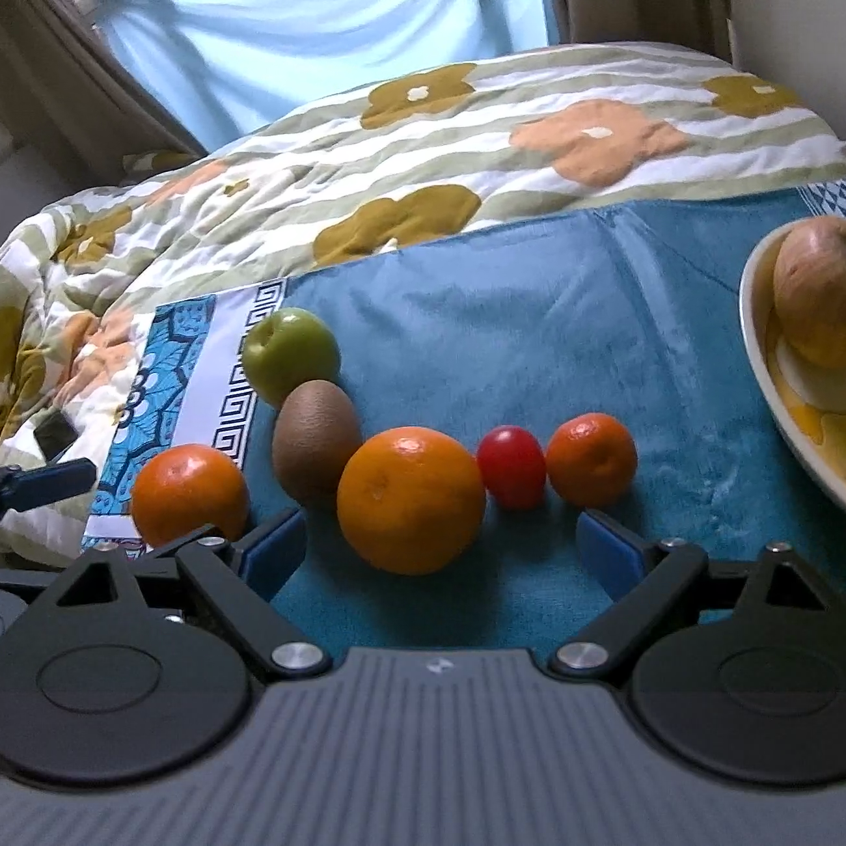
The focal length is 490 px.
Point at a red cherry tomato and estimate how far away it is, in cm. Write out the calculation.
Location: (509, 456)
Edges: (499, 426), (526, 509)
Apparent size = sqrt((526 - 499)**2 + (509 - 426)**2) = 87 px
Real size ~ 3.6 cm
Depth = focal length * real size / apparent size = 490 * 3.6 / 87 = 20.3 cm
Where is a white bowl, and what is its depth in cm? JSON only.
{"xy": [755, 289], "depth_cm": 19.3}
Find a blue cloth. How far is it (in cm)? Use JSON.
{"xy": [230, 66], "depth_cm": 116.0}
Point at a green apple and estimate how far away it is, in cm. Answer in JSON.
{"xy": [288, 347], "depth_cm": 23.5}
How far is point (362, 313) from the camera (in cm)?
30.0
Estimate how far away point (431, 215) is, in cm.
66.3
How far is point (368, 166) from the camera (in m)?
0.82
